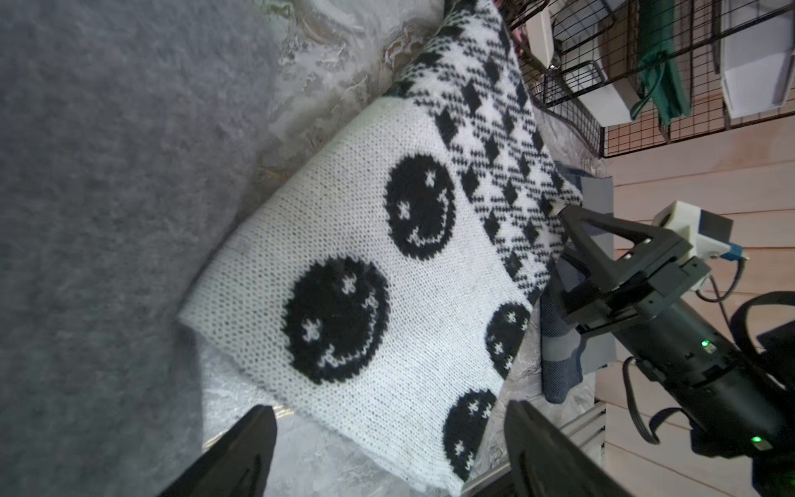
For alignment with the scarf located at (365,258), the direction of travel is left.
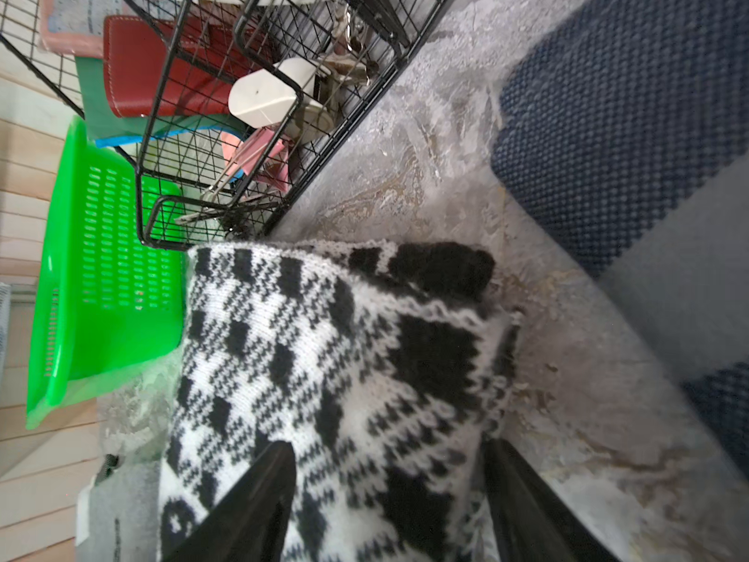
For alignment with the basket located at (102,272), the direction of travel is left.
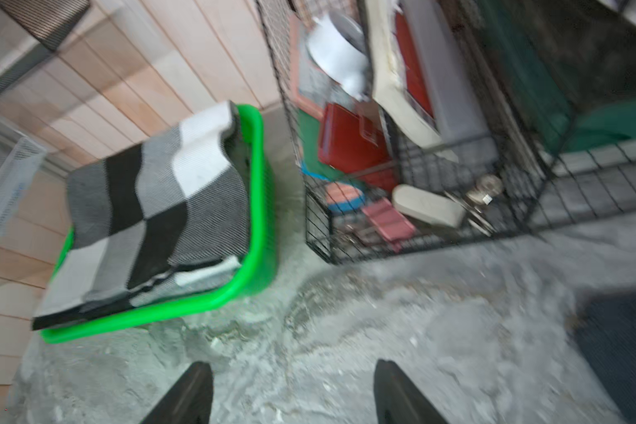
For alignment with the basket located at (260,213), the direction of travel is left.
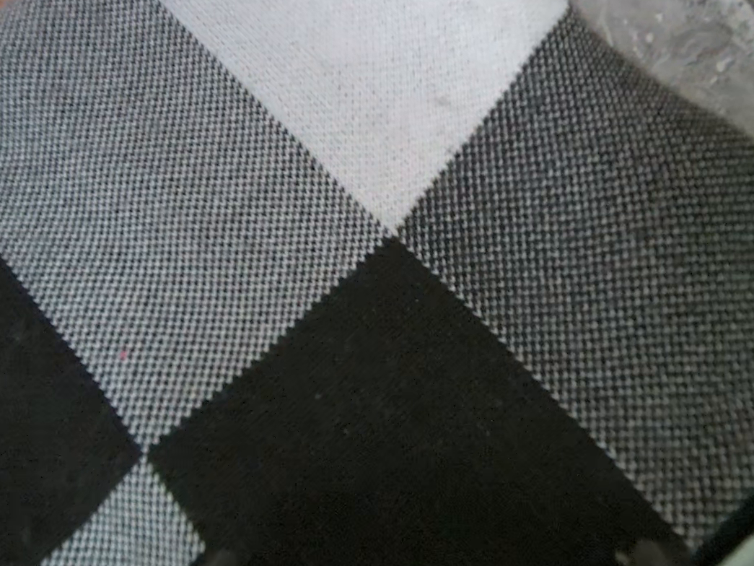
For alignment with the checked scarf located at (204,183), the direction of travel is left.
